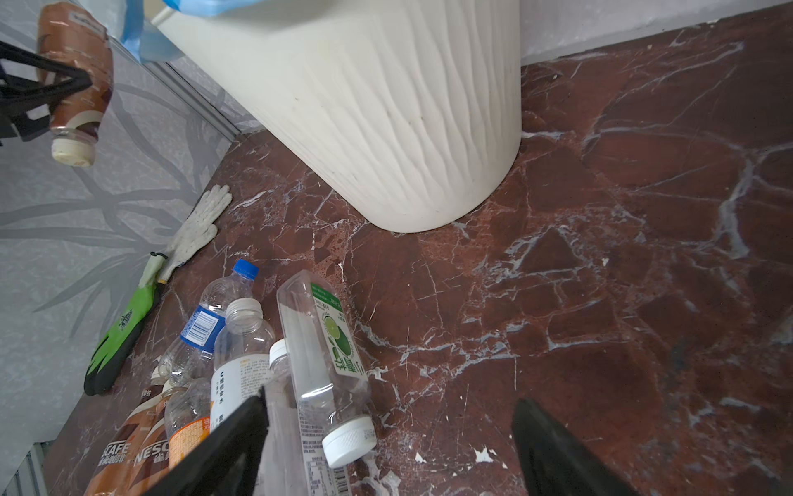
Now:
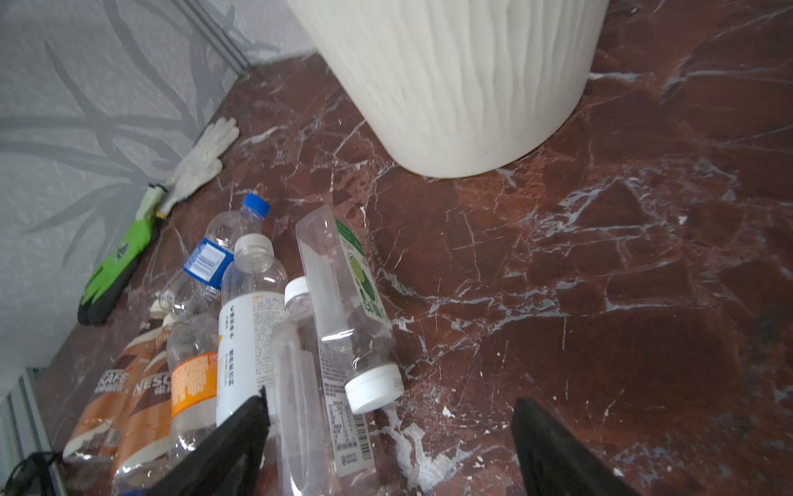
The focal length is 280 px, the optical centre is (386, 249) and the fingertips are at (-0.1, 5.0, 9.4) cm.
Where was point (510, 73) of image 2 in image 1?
[439, 156]
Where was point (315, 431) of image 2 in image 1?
[294, 489]
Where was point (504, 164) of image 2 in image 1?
[458, 218]
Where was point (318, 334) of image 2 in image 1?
[297, 393]
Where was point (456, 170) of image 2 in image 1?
[417, 227]
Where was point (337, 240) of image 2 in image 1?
[313, 301]
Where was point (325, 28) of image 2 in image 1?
[283, 135]
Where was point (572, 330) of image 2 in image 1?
[521, 370]
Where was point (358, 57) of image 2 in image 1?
[313, 154]
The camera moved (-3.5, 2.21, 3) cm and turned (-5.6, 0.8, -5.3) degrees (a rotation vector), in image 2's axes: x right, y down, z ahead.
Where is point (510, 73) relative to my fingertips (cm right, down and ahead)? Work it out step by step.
Same point in image 1: (439, 156)
Lens distortion: small
Without the rotation = (439, 156) rotated by (5.6, -0.8, 5.3) degrees = (447, 130)
Parallax in x = 447 − 510 = -63 px
Pixels from centre = 447 − 386 = 61 px
Depth = (focal length × move right − pixels from centre × move ahead) / parallax = (280 × (-3.5) − 61 × 3) / (-63) = (-980 − 183) / (-63) = -1163 / (-63) = 18.5 cm
Right of the camera ≈ 8.2 cm
Down from the camera ≈ -11.0 cm
From the fingertips = (right, down, depth) − fingertips = (8.2, -11.0, 18.5) − (-0.1, 5.0, 9.4) = (8.3, -16.0, 9.1) cm
Between the fingers? no
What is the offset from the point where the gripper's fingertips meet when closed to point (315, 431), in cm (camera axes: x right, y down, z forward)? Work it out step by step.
Same point in image 1: (294, 489)
Lens distortion: small
Without the rotation = (294, 489) rotated by (5.6, -0.8, 5.3) degrees = (277, 437)
Parallax in x = 277 − 315 = -38 px
Pixels from centre = 277 − 386 = -109 px
Depth = (focal length × move right − pixels from centre × move ahead) / parallax = (280 × (-3.5) − (-109) × 3) / (-38) = (-980 − (-327)) / (-38) = -653 / (-38) = 17.2 cm
Right of the camera ≈ -4.3 cm
Down from the camera ≈ 10.4 cm
From the fingertips = (right, down, depth) − fingertips = (-4.3, 10.4, 17.2) − (-0.1, 5.0, 9.4) = (-4.2, 5.4, 7.8) cm
Between the fingers? no
